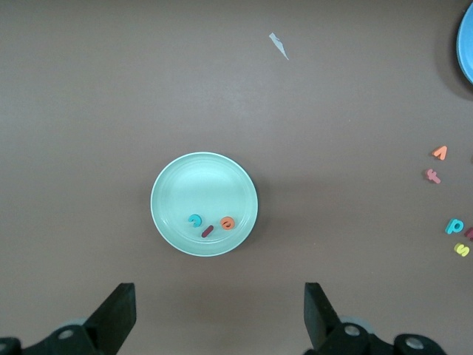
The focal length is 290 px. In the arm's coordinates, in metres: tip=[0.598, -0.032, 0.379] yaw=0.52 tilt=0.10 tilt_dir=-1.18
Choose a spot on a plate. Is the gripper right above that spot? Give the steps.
Plate: pixel (204, 184)
Where the gripper would land: (235, 176)
Offset right in the picture ≈ -0.060 m
Offset up in the picture ≈ -0.015 m
Picture right, in the arm's axes = (cos(yaw), sin(yaw)) = (cos(0.52), sin(0.52)) = (0.868, 0.497)
Picture up, in the arm's axes = (-sin(yaw), cos(yaw)) = (-0.497, 0.868)
Move = offset right * picture right + offset up * picture up = -0.060 * (0.868, 0.497) + (-0.015) * (-0.497, 0.868) = (-0.045, -0.043) m
New position = tip + move = (0.598, -0.032) + (-0.045, -0.043) = (0.553, -0.075) m
Distance to move = sqrt((-0.045)^2 + (-0.043)^2) = 0.062 m
Lined up (within 0.02 m)? 0.062 >= 0.02, so no
